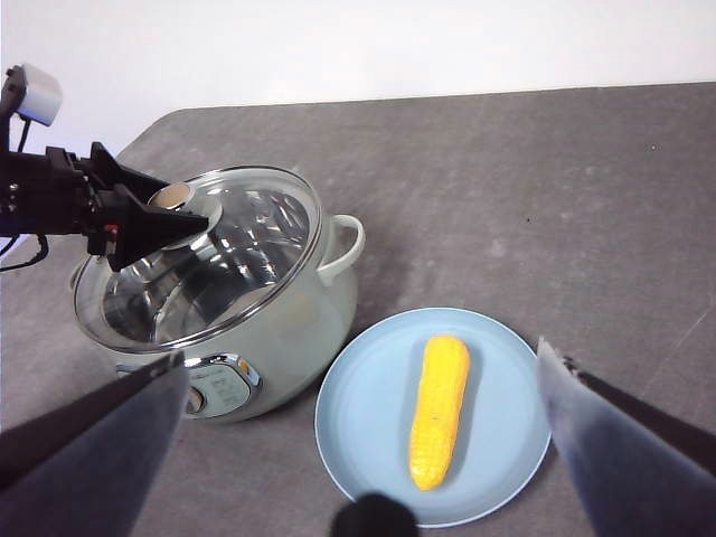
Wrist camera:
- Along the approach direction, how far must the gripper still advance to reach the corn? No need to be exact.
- 22 cm
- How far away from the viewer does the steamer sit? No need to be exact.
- 42 cm
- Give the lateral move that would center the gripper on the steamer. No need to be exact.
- left: 5 cm
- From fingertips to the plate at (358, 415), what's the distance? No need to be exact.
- 33 cm
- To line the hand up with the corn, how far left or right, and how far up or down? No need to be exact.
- right: 6 cm, down: 18 cm
